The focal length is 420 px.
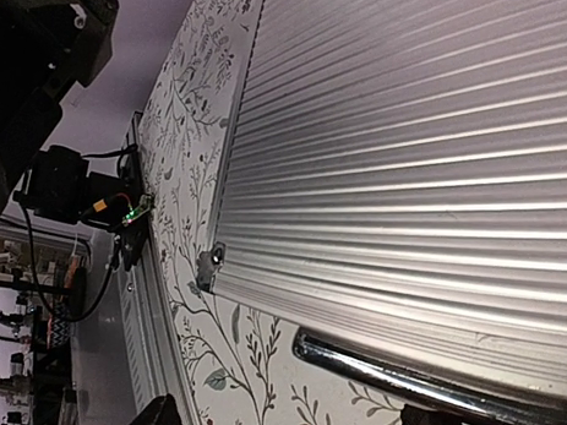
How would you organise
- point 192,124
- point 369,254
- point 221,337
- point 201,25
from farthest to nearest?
point 201,25
point 192,124
point 221,337
point 369,254

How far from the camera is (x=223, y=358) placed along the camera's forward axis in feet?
0.851

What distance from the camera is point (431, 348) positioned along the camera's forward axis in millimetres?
72

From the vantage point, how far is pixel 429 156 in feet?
0.269

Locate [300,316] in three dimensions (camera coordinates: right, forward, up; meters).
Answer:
(0.004, 0.106, -0.027)

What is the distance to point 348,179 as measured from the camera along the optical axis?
4.00 inches

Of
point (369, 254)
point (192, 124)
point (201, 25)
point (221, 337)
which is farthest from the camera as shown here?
point (201, 25)

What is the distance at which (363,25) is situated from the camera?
4.26 inches

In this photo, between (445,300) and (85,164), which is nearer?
(445,300)

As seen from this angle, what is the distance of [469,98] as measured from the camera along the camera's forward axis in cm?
7.6

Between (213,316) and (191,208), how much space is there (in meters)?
0.109

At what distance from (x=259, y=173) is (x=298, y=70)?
0.037 m

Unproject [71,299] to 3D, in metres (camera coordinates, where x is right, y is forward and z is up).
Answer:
(-0.450, 0.799, -0.187)

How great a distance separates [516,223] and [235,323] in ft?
0.705

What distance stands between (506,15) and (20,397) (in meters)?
3.793

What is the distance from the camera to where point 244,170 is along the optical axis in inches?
5.86

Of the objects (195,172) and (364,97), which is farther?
(195,172)

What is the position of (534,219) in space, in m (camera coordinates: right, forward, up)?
(0.042, 0.061, -0.001)

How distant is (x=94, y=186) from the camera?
0.480 metres

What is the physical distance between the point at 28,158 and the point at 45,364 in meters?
3.987

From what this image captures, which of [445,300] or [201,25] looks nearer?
[445,300]

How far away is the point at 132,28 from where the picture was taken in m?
0.594

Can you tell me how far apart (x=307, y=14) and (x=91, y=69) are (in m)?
0.095
